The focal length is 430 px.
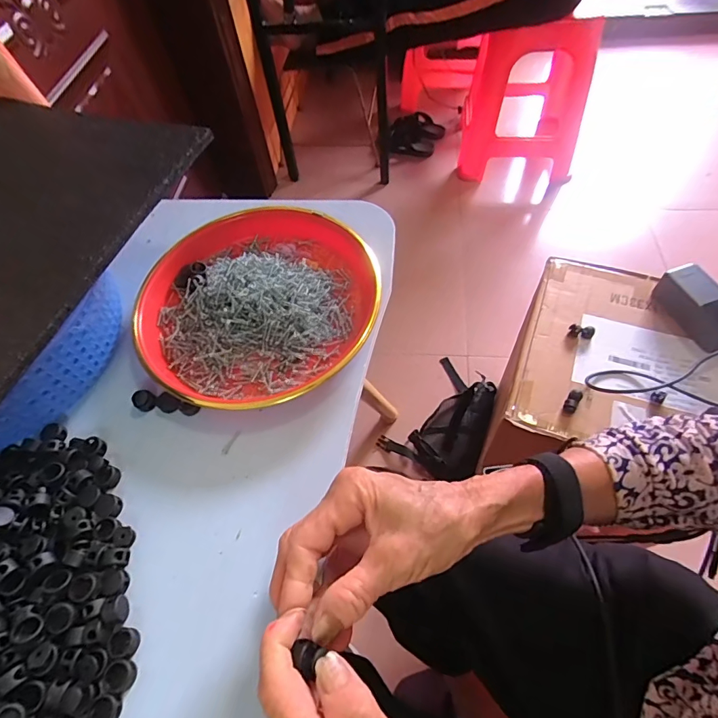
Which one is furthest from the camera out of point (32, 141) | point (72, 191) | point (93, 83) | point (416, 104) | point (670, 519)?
point (416, 104)

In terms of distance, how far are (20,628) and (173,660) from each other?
9.4cm

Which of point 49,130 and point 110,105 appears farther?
point 110,105

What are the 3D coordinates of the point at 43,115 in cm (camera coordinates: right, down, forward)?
(-31.2, -24.1, 42.6)

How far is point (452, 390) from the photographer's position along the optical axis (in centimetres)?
113.1

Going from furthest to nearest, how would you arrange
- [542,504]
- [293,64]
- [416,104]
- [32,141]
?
[416,104], [293,64], [32,141], [542,504]

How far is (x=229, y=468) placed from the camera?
1.109 ft

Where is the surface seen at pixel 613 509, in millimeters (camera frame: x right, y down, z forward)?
(177, 104, 300)

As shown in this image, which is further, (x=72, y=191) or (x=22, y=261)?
(x=72, y=191)

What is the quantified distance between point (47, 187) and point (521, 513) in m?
0.440

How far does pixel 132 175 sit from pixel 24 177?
0.106 meters

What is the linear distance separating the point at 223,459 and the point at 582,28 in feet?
5.124

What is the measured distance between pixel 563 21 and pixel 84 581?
1.643 m

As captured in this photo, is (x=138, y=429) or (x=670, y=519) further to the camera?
(x=138, y=429)

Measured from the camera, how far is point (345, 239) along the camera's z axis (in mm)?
419

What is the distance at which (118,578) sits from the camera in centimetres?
29.7

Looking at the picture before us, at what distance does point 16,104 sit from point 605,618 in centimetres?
73.5

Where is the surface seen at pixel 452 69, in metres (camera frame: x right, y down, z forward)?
(0.393, -1.214, 1.807)

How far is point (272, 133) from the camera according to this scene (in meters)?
1.546

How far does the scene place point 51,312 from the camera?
28.3cm

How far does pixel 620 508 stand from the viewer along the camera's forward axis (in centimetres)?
30.1

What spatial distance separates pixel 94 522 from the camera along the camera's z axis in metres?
0.316

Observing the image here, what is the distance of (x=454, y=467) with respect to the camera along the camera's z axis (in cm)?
101.6
